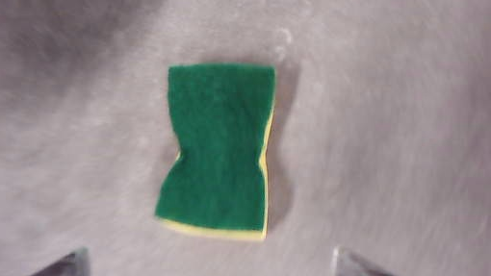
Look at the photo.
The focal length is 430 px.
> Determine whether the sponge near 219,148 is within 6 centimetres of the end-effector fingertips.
No.
